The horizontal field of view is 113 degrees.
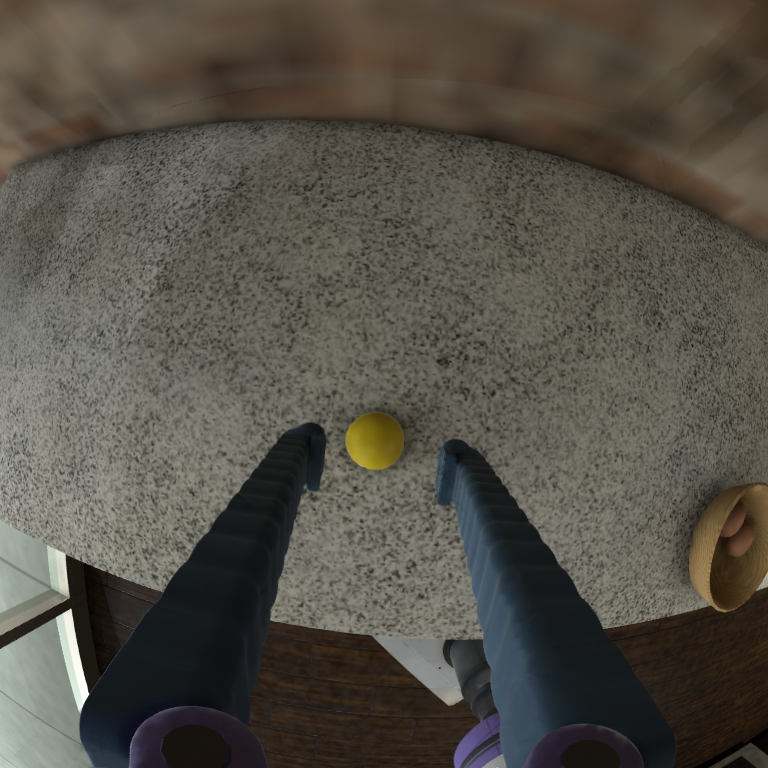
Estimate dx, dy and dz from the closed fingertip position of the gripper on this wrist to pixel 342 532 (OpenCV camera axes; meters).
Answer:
(-0.041, 0.092, 0.084)

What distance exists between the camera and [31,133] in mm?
355

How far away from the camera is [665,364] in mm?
408

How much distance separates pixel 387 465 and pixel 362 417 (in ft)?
0.173

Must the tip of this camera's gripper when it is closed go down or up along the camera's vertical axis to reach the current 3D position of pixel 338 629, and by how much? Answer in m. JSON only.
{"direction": "down", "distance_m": 0.210}

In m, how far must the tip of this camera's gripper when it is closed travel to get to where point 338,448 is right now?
0.102

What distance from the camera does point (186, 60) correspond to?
0.303 m

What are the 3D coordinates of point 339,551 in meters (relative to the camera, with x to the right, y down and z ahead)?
(-0.046, 0.175, 0.379)

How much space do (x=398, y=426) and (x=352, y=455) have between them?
0.053m

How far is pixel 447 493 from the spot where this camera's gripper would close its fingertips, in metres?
0.059

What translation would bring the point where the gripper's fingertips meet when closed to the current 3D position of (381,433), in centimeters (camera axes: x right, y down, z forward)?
(0.0, -1.5, 6.4)

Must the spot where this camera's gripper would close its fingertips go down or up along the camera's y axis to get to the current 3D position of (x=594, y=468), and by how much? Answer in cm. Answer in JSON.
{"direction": "down", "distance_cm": 3.5}

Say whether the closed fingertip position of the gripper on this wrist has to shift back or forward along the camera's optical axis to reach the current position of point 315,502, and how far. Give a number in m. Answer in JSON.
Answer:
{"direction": "forward", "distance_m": 0.086}

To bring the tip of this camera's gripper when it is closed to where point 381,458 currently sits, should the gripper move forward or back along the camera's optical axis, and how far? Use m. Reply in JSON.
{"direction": "forward", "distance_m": 0.065}

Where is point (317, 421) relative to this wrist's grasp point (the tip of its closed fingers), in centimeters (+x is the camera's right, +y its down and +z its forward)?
(-6.6, -2.3, 9.5)

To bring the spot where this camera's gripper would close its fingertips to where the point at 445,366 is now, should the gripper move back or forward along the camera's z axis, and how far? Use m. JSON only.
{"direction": "forward", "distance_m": 0.103}

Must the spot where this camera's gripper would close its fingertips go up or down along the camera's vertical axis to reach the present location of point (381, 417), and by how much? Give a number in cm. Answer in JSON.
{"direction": "up", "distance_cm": 2.9}

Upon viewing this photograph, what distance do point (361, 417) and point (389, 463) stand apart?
0.172 ft

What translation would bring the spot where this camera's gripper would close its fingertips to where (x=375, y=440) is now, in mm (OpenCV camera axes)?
(-6, -9, 63)

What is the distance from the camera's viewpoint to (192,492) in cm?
38.0
